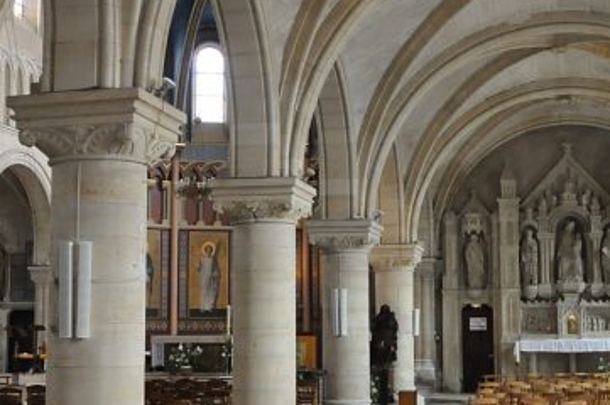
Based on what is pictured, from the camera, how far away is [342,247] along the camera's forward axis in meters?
23.2

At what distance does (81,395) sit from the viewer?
10.8 meters

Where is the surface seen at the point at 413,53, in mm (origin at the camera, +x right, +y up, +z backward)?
(2103, 2909, -23434)

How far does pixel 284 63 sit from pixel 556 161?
934 inches

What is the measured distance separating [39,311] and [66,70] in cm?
2178

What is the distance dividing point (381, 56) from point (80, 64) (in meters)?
13.0

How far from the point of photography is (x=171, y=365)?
30601mm

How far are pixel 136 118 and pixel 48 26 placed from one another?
4.21 ft

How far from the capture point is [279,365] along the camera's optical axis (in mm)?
16446

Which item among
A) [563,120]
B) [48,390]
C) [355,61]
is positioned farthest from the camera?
[563,120]

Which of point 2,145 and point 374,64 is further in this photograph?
point 2,145

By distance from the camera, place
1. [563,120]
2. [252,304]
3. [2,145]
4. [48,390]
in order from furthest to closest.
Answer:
[563,120] > [2,145] > [252,304] > [48,390]

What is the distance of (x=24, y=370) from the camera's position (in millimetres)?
32698

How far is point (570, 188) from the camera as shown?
38.8 m

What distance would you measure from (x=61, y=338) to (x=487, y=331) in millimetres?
30051

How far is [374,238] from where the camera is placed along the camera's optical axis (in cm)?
2346

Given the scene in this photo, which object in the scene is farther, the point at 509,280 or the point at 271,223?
the point at 509,280

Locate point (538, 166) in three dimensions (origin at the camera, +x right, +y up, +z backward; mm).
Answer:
(7741, 1205, -39950)

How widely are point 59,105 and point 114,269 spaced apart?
1568 millimetres

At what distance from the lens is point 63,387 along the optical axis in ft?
35.7

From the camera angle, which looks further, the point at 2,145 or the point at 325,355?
the point at 2,145

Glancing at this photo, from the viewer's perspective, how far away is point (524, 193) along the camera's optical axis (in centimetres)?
3990

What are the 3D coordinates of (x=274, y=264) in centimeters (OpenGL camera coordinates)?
(-41, -84, -1665)
